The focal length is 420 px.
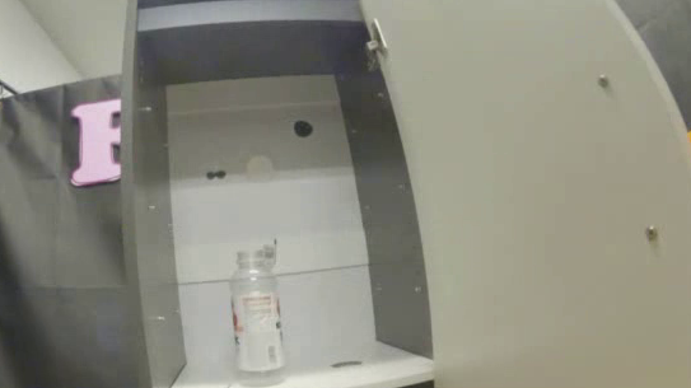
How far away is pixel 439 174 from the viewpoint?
1.588 feet

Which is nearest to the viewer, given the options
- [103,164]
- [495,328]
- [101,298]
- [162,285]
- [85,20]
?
[495,328]

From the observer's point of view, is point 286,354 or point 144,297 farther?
point 286,354

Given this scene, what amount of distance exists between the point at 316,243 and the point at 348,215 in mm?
93

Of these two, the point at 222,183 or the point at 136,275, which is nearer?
the point at 136,275

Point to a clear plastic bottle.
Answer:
(257, 316)

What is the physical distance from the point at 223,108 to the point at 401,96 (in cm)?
44.1

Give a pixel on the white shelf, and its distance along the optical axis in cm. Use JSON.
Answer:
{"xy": [316, 379], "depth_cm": 51.8}

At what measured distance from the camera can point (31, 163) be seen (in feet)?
3.548

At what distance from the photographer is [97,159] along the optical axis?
1.184m

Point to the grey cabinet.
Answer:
[150,265]

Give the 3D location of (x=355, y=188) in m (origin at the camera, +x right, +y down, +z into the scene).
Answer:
(0.022, -0.012, 0.849)

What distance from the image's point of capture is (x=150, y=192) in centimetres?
53.6

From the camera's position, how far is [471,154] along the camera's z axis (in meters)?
0.418

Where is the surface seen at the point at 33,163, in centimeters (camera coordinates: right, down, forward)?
(-104.3, -14.0, 108.6)

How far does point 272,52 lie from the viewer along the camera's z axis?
29.03 inches

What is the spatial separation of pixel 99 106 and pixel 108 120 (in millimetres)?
90

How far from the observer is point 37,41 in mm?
2131

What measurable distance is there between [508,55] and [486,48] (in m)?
0.034

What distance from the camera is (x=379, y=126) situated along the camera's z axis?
680 mm
